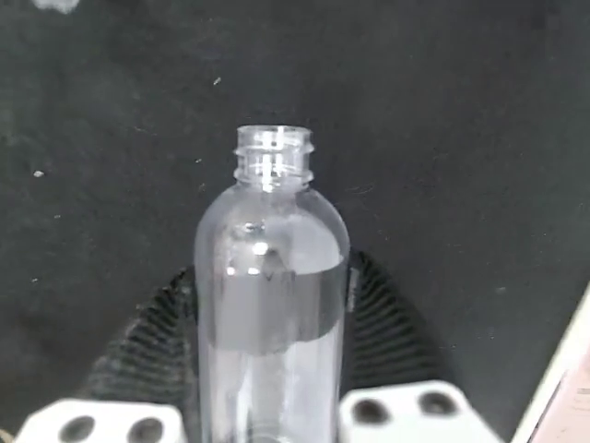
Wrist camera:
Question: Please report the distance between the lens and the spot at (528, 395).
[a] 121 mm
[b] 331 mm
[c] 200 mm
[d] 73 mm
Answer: c

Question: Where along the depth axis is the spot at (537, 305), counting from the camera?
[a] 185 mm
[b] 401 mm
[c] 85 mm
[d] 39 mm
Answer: a

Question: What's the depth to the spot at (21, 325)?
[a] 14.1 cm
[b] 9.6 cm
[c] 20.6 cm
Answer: a

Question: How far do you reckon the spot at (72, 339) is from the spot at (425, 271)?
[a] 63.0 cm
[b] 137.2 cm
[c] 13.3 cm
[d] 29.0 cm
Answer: c

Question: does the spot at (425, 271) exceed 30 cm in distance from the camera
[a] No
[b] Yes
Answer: a

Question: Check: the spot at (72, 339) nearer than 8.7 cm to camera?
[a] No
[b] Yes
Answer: a

